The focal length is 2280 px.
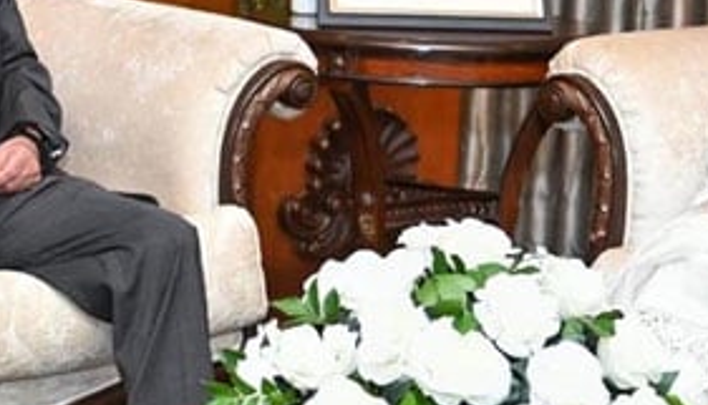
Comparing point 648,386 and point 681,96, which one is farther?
point 681,96

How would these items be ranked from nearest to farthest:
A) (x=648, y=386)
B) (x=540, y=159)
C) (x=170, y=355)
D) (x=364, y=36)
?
(x=648, y=386), (x=170, y=355), (x=364, y=36), (x=540, y=159)

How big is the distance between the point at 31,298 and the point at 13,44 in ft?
2.11

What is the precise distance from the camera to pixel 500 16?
14.9 ft

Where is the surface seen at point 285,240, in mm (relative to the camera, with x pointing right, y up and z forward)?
(-156, -86, 5222)

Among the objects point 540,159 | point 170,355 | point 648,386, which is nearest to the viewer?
point 648,386

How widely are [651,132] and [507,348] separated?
179 centimetres

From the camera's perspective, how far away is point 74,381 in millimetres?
3645

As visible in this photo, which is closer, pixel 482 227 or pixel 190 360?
pixel 482 227

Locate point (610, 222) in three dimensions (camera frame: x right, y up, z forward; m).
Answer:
(0.44, -0.03, 3.89)

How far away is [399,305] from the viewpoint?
2.16 meters

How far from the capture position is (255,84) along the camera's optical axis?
151 inches

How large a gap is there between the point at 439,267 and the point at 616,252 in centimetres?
161

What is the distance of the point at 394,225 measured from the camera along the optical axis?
16.2 ft

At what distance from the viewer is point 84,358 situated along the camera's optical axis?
3570 mm

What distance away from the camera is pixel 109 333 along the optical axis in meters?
3.60

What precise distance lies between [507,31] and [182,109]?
3.02ft

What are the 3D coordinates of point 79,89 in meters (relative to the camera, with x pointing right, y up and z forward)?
(-0.49, 0.20, 4.08)

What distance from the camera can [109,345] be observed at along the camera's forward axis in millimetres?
3603

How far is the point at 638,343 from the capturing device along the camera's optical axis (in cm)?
218

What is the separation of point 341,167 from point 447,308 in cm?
294

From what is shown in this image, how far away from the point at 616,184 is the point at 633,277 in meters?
0.30

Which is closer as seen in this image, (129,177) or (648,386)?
(648,386)
